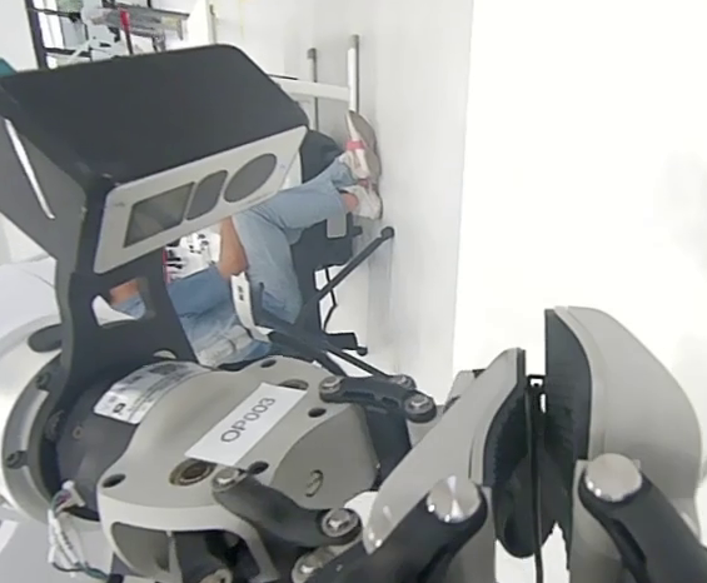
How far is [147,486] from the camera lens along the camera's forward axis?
0.572ft

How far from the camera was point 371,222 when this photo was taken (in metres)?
2.572

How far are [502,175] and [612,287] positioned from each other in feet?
0.471

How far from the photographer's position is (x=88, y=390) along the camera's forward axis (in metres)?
0.217

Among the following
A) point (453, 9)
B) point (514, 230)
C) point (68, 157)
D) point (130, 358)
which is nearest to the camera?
point (68, 157)

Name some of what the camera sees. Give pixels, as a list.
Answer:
- thin black zip tie (539,502)

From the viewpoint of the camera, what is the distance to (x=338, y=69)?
9.404 feet

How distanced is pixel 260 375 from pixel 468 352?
11.70 inches

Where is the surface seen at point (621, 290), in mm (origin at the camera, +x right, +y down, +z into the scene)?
(154, -1, 296)

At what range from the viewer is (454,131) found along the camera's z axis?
1.861 meters

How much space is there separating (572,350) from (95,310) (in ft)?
0.530

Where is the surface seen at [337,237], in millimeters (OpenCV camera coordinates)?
(-31, -228, 2612)

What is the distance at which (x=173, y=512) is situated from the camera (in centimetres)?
16.3

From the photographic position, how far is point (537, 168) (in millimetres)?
369

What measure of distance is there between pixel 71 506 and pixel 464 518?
16.6cm

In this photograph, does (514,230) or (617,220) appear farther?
(514,230)

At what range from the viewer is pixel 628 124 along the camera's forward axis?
0.284m

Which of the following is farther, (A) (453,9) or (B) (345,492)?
(A) (453,9)
